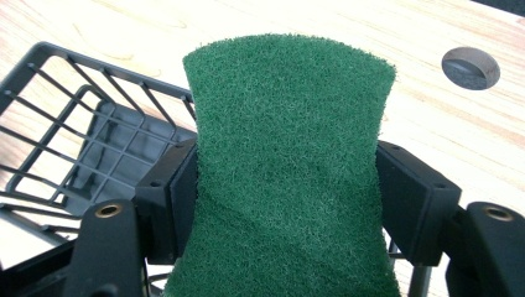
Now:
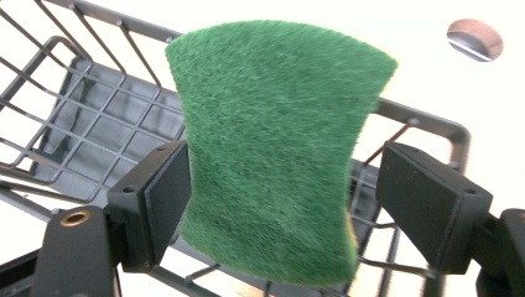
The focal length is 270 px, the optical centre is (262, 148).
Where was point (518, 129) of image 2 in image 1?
[515, 154]
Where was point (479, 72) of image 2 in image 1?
[476, 96]
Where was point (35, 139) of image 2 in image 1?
[67, 177]
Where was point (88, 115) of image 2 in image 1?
[112, 154]
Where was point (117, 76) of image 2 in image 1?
[136, 116]
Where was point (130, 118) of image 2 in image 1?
[149, 155]
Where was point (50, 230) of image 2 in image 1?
on the gripper
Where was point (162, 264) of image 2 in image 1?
hidden
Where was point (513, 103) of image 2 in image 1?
[510, 129]
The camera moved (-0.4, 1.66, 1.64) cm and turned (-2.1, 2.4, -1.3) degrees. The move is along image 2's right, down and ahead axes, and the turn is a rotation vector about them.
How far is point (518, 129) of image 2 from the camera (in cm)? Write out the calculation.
Same point in image 1: (515, 154)
Lens distortion: small
With the camera's turn undone = (515, 154) rotated by (2.1, -2.4, 1.3) degrees = (494, 149)
Parallax in x = 494 - 518 = -24 px
Pixels from centre = 494 - 262 = 232 px
Depth = (focal length * move right - pixels from centre * move ahead) / parallax = (270 * (-0.4) - 232 * 1.64) / (-24) = (-108 - 380.48) / (-24) = -488.48 / (-24) = 20.4 cm
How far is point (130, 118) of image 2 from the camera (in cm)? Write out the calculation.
Same point in image 1: (149, 155)
Lens distortion: small
With the camera's turn undone = (149, 155) rotated by (2.1, -2.4, 1.3) degrees = (135, 142)
Parallax in y = 142 - 118 = 24 px
Pixels from centre = 142 - 148 = -6 px
Depth = (focal length * move down - pixels from centre * move ahead) / parallax = (270 * 1.66 - (-6) * 1.64) / 24 = (448.2 - (-9.84)) / 24 = 458.04 / 24 = 19.1 cm
